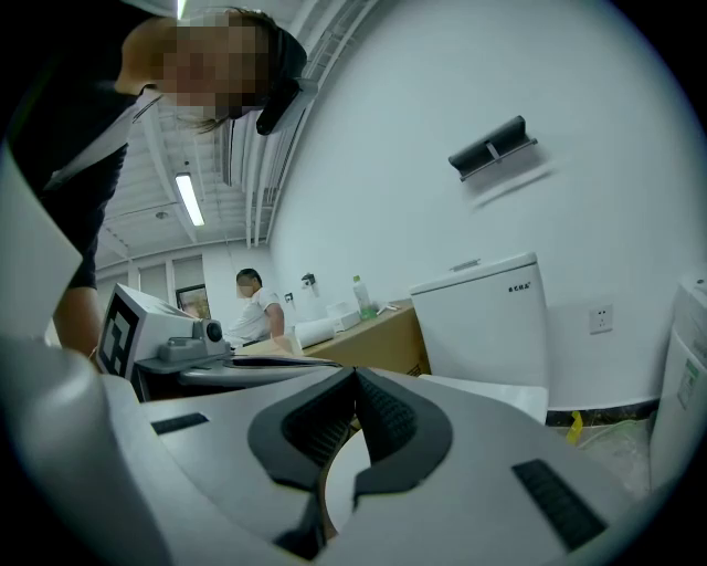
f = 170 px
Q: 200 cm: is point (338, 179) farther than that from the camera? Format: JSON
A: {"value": false}
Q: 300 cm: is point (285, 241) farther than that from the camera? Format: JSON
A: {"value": false}
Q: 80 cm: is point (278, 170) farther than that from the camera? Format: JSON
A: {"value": true}
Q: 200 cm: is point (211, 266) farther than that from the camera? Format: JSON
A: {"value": true}
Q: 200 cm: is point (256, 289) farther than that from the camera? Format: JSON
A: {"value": false}
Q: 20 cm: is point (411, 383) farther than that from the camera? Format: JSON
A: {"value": false}
